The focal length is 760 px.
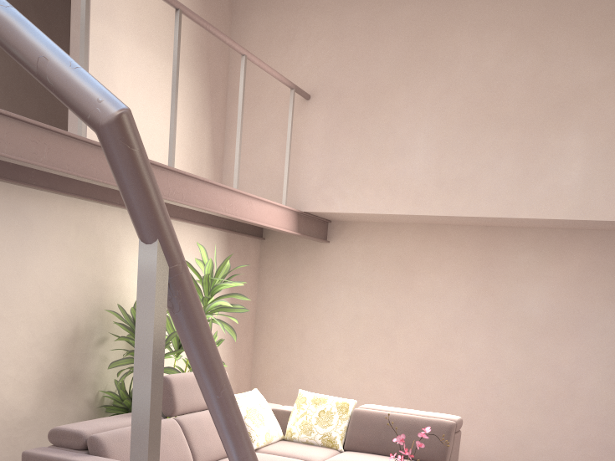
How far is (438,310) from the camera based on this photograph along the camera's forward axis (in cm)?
704

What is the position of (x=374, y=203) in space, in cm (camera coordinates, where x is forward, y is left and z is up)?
(668, -56, 21)

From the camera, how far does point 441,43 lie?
6.61 m

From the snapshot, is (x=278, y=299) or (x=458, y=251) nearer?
(x=458, y=251)

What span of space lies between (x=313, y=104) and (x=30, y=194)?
9.48ft

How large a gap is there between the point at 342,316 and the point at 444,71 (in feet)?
7.58

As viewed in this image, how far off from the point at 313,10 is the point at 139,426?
641 centimetres

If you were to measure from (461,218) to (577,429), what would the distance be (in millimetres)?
2082

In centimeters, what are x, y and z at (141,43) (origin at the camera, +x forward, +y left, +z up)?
(611, 123, 134)

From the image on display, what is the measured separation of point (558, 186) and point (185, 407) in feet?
11.0

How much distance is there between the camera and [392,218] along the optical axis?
6.95m

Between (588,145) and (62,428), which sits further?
(588,145)

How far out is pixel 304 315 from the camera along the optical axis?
7.55 metres

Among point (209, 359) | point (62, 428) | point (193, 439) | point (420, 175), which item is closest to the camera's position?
point (209, 359)

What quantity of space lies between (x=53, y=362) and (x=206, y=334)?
4205 mm

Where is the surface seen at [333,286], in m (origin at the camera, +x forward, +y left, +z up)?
(7.46, -0.25, -0.54)

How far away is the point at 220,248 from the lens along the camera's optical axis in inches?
278

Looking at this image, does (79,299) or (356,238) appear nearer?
(79,299)

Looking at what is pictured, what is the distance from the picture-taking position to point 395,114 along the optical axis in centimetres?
670

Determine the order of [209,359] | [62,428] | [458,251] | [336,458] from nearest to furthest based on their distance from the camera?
[209,359] < [62,428] < [336,458] < [458,251]

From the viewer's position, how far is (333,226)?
7.53 meters

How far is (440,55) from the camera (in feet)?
21.7

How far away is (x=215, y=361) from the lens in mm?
1163
